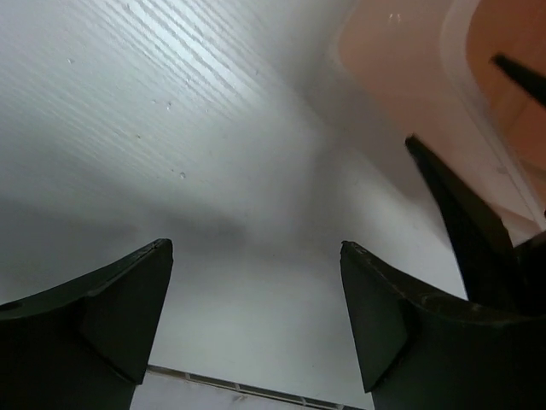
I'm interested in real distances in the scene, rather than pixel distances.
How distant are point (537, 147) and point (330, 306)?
234 mm

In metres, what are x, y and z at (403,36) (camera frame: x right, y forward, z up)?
(0.101, 0.245, 0.127)

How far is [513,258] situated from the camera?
160 millimetres

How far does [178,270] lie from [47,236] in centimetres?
8.2

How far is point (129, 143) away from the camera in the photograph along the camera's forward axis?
0.190 m

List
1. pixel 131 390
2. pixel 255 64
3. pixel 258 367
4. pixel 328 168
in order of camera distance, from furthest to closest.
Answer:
1. pixel 258 367
2. pixel 328 168
3. pixel 255 64
4. pixel 131 390

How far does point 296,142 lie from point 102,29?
0.133 metres

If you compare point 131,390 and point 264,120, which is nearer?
point 131,390

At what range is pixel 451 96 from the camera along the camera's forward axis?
0.289m

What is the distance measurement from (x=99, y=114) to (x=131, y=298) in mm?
116

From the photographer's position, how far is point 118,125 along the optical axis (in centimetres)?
18.4

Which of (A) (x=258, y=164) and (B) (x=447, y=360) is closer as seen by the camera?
(B) (x=447, y=360)

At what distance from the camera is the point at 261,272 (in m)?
0.265

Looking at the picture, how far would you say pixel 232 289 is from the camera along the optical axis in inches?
10.16

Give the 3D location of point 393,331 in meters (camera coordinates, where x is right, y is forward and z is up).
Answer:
(0.033, 0.085, -0.032)

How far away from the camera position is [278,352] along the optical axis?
1.005ft

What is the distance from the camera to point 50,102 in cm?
16.7

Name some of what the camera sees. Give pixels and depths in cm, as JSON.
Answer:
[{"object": "bare table", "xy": [257, 248], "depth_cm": 25.5}]
